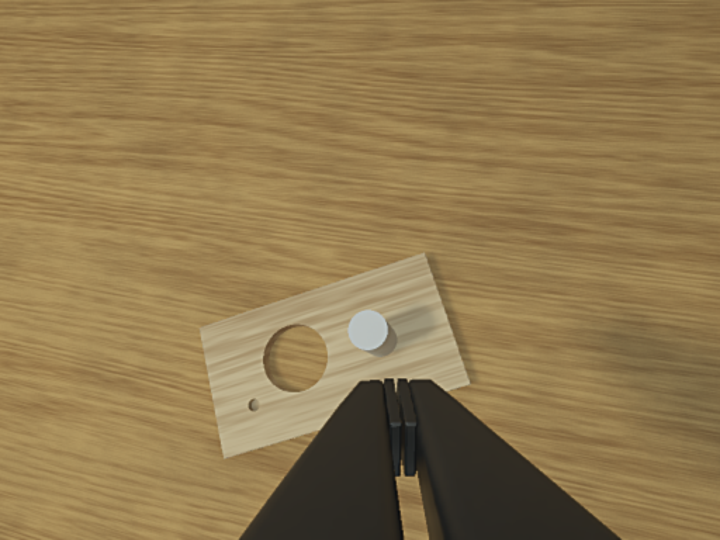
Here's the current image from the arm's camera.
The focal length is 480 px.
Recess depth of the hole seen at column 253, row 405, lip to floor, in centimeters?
0.5 centimeters.

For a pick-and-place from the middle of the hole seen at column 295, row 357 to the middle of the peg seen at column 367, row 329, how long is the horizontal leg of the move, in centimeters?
5.1 centimeters.

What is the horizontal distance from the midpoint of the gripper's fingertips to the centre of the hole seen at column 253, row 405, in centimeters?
10.0 centimeters.

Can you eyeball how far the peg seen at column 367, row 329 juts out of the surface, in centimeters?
4.4 centimeters.

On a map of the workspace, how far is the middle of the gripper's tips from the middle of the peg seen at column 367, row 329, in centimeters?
4.1 centimeters.

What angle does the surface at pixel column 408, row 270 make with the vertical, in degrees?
90°.

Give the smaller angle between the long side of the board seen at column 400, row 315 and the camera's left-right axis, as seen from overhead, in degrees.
16°.

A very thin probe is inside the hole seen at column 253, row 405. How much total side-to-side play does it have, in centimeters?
0.7 centimeters.

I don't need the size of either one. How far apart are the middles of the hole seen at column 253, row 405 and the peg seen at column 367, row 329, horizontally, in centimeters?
8.3 centimeters.

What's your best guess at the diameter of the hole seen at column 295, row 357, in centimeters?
4.0 centimeters.

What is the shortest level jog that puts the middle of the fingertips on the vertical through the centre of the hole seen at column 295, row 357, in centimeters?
7.9 centimeters.

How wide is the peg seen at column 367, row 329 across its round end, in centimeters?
2.0 centimeters.

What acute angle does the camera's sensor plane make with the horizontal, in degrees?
18°.

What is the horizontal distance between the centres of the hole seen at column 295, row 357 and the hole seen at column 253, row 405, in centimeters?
3.6 centimeters.

